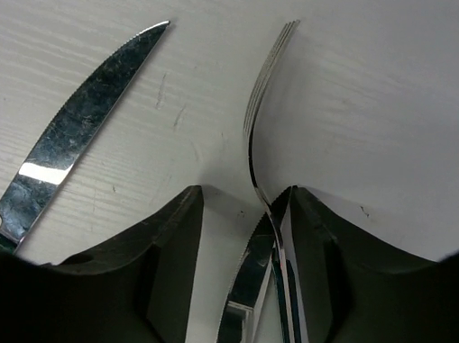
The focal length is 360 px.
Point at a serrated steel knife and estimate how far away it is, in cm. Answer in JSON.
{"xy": [87, 122], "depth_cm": 14.5}
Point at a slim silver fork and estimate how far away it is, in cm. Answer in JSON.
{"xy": [261, 92], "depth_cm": 13.9}
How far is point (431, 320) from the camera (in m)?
0.042
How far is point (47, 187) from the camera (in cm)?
15.3
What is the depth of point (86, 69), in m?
0.140
